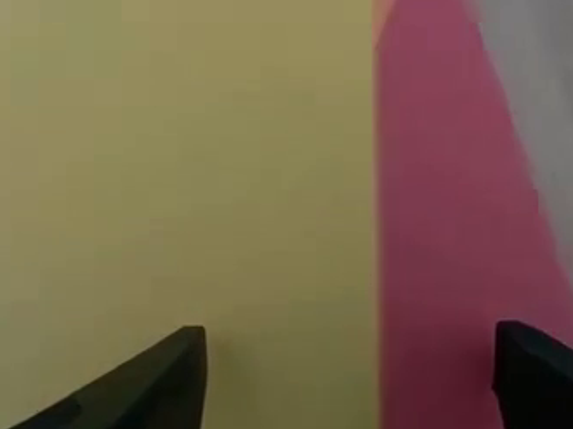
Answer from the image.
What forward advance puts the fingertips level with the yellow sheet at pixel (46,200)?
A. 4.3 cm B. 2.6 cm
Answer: B. 2.6 cm
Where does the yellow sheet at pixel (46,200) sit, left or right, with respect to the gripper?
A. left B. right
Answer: A. left
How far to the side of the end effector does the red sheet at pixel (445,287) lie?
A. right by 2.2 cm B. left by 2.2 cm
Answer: A. right by 2.2 cm
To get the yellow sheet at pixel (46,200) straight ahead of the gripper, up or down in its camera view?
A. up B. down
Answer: A. up
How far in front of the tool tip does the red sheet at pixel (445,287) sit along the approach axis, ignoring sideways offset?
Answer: 1.2 cm.
